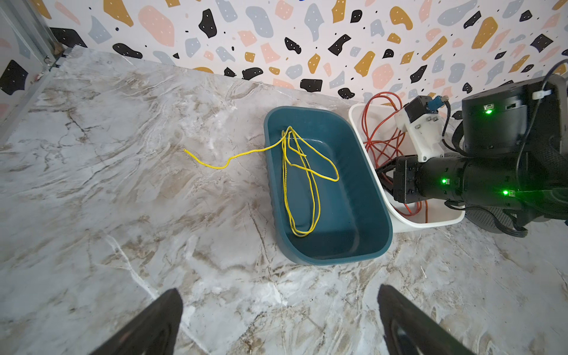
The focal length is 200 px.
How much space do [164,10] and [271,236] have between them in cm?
41.4

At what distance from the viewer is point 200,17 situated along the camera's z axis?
0.367 m

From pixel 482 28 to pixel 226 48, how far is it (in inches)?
21.30

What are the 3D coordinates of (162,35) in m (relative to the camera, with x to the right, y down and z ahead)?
(-0.226, -0.274, 0.384)

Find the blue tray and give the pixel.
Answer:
[338, 258]

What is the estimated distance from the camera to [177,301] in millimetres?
97

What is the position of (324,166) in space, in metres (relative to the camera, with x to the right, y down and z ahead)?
(0.083, -0.036, 0.378)

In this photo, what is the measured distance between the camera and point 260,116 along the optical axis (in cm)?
40.6

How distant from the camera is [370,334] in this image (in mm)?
266

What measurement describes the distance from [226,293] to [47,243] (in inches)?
8.35

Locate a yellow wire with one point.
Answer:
(307, 184)

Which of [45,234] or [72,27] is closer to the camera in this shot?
[45,234]

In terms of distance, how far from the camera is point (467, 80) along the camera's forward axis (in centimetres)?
52.4

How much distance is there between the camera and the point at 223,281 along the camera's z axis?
0.253 meters

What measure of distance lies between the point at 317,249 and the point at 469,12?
20.91 inches

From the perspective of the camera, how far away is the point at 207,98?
1.290 feet

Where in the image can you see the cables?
(381, 123)

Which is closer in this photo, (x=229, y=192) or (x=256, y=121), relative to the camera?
(x=229, y=192)

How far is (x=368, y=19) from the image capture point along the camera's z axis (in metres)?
0.395

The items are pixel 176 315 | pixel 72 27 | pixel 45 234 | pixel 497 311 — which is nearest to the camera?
pixel 176 315
